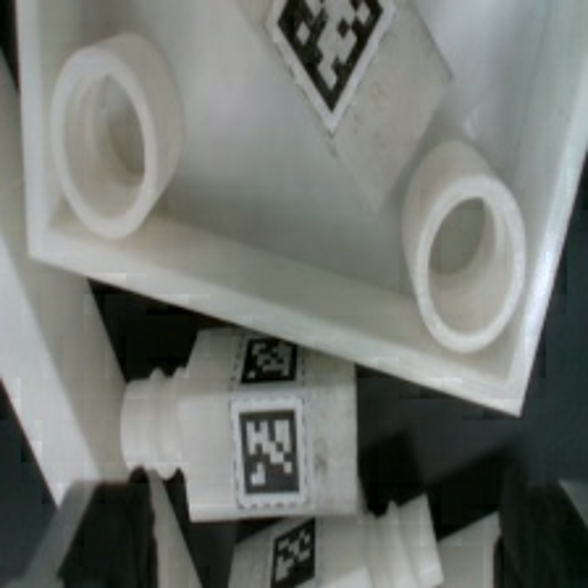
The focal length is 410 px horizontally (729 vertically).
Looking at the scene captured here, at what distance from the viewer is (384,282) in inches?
6.29

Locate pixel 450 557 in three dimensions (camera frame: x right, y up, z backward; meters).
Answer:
(0.065, -0.065, -0.179)

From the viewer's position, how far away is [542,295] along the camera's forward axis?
0.427 feet

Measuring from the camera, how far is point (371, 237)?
0.511 ft

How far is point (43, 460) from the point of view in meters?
0.153

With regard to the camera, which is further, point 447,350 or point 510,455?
point 510,455

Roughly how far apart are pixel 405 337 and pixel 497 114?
0.054 m

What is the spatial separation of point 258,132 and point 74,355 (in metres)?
0.083

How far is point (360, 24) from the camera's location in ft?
0.376

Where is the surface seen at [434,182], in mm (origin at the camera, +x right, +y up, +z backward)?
(44, 19, -133)

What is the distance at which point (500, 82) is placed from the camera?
14.0 centimetres

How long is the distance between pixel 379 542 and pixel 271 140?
99 mm

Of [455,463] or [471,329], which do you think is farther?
[455,463]

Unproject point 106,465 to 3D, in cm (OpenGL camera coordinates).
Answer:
(-7.2, -3.7, -15.6)

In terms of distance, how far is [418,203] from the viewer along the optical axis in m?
0.137

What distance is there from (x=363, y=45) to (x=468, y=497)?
125 mm

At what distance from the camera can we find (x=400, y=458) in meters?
0.180

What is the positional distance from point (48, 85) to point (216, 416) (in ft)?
0.259

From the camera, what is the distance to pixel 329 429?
145 mm

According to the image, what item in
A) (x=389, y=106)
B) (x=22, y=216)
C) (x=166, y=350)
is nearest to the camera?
(x=389, y=106)

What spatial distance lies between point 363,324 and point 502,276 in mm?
45

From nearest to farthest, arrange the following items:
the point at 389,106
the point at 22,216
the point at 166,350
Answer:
the point at 389,106 → the point at 22,216 → the point at 166,350

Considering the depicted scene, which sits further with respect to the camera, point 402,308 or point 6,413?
point 6,413
